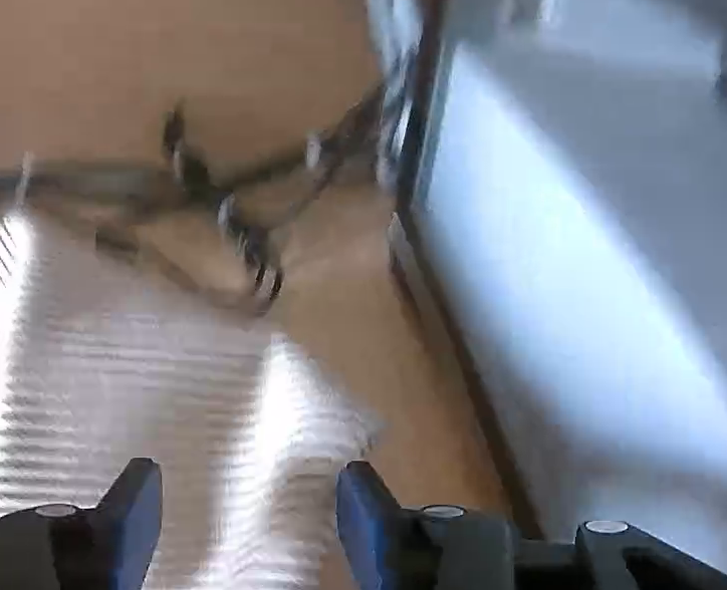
Of the point at column 31, row 587 and the point at column 598, row 247, nearest the camera position is the point at column 31, row 587.
The distance of the point at column 31, row 587 from the point at column 598, row 247 is about 0.174 m.
Of the point at column 493, row 403 and the point at column 181, row 172, the lower depth value goes to the point at column 493, row 403.
When the point at column 149, row 160 and the point at column 477, row 357 are compared by distance to the camera, the closer is the point at column 477, row 357.
The depth at the point at column 408, row 536 is 0.100 m.
As the crow flies, the point at column 408, row 536 to the point at column 149, row 160 is 0.338 m.
